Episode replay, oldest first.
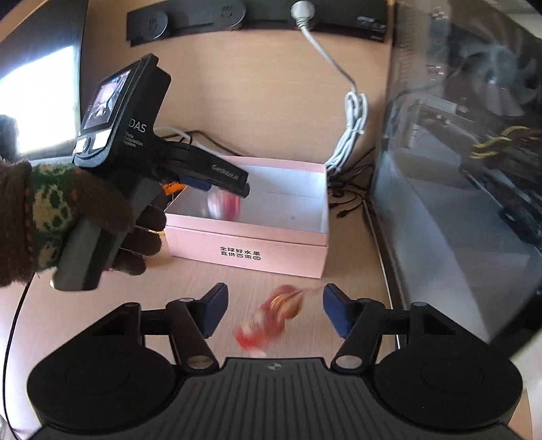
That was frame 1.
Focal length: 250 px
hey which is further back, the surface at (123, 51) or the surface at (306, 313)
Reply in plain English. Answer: That's the surface at (123, 51).
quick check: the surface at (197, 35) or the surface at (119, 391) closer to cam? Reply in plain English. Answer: Going with the surface at (119, 391).
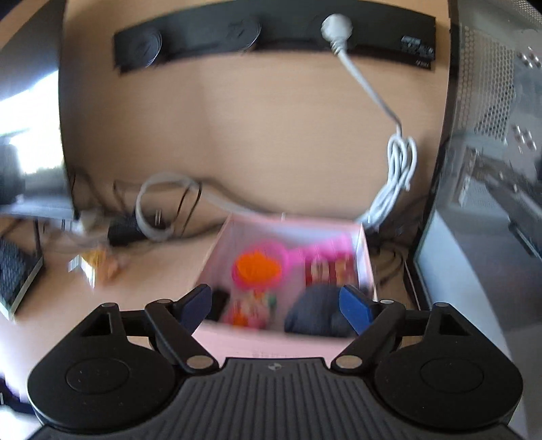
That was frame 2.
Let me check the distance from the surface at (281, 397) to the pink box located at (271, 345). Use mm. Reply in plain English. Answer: 181 mm
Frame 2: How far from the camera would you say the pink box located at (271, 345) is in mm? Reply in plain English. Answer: I'd estimate 214 mm.
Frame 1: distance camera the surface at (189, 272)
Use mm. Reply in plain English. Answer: Around 309 mm.
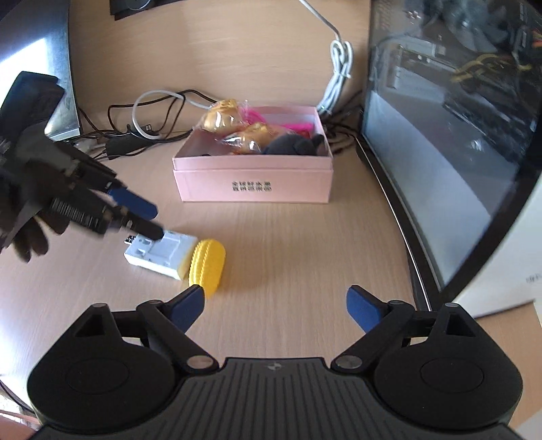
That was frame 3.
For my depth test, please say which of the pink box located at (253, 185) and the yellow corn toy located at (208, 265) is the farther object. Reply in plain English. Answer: The more distant is the pink box.
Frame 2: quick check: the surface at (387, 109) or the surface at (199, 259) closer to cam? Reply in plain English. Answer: It looks like the surface at (387, 109) is nearer.
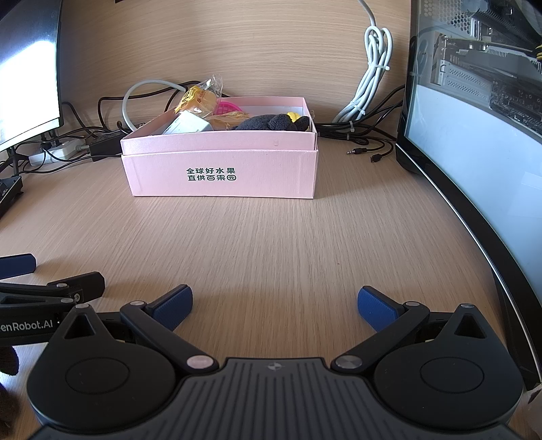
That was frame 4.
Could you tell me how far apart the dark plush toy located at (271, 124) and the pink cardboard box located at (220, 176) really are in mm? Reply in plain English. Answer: 70 mm
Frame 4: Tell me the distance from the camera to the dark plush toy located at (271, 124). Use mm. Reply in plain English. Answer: It's roughly 224 mm from the lens.
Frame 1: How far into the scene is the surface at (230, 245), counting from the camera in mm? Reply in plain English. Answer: I'd estimate 293 mm.
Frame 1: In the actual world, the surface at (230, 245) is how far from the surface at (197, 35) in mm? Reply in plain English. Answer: approx 391 mm
